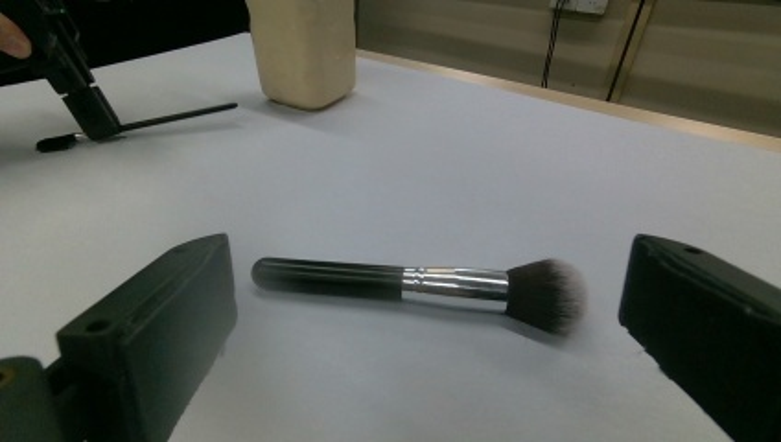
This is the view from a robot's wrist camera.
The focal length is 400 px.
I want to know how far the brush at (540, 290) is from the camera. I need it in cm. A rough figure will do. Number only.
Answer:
18
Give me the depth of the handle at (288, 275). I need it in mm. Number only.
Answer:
204
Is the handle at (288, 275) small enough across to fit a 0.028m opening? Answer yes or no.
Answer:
yes
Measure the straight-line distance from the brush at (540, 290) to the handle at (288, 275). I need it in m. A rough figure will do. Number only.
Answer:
0.12
